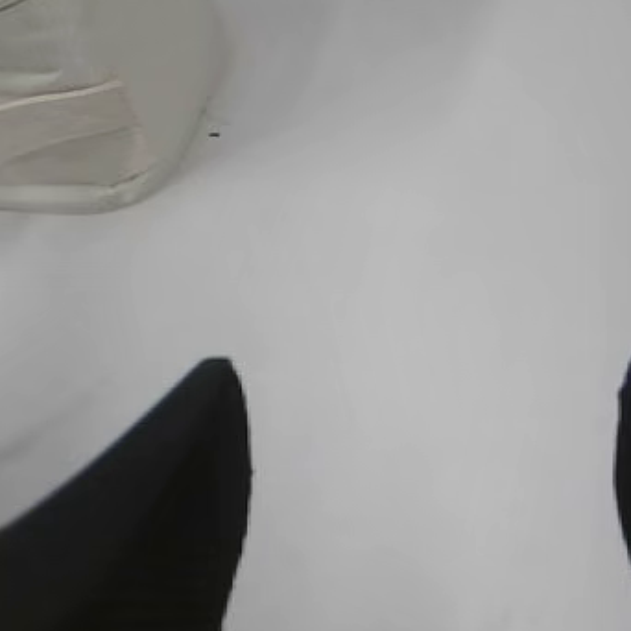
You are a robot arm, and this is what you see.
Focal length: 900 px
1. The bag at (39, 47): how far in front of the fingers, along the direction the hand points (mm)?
221 mm
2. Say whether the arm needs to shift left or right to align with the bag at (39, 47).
left
